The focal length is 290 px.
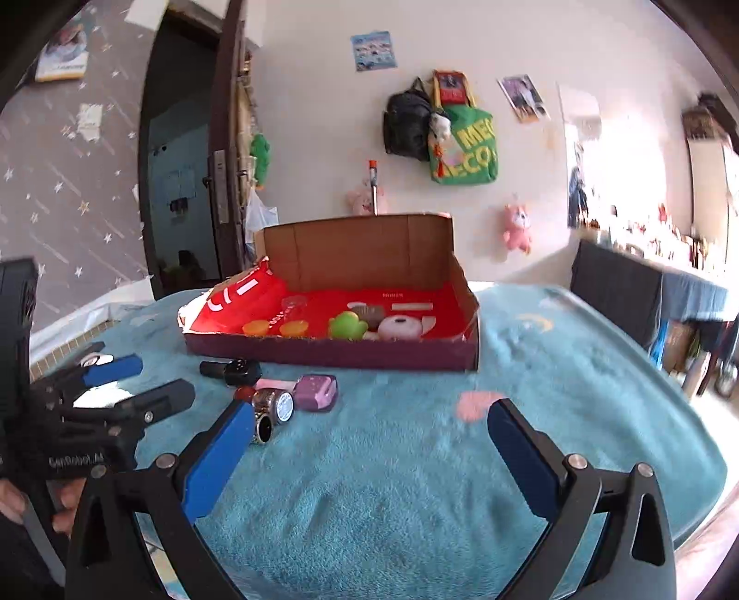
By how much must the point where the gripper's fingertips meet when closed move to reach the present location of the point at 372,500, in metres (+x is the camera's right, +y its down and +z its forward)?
(0.001, 0.073, 0.019)

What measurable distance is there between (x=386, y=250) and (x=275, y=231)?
217mm

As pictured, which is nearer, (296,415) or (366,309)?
(296,415)

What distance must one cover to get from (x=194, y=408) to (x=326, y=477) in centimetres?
15.6

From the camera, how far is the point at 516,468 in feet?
0.253

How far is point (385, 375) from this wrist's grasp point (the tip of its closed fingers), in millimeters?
150

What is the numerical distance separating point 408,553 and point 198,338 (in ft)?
1.037

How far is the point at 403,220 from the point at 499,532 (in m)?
0.448

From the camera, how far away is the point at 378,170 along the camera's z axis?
1246mm

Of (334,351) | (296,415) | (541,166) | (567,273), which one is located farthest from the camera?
(567,273)

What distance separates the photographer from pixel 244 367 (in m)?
0.266

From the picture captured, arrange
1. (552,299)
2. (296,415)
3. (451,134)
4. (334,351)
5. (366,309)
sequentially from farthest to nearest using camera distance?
(451,134), (552,299), (366,309), (334,351), (296,415)

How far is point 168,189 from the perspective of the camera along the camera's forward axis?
11.003 ft

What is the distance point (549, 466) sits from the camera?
0.060 m

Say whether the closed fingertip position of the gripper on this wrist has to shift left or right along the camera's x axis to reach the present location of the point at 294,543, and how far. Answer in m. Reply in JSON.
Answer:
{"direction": "left", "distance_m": 0.044}

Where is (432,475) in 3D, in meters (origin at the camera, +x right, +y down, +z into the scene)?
(0.040, 0.101, 0.162)

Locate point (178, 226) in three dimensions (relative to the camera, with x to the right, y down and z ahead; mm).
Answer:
(-3049, -1497, 3559)

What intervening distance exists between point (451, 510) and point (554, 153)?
64.12 inches

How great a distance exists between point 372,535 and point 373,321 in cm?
26.4

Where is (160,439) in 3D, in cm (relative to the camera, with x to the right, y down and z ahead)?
(-18.6, 10.5, 18.3)

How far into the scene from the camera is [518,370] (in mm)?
260

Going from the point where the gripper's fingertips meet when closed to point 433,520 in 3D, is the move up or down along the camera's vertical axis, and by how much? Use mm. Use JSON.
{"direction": "down", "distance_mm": 78}

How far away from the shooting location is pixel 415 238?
0.464 metres

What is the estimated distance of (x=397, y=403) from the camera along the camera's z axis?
0.237 meters

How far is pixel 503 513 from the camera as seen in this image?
0.409 ft

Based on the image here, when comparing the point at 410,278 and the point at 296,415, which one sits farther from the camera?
the point at 410,278
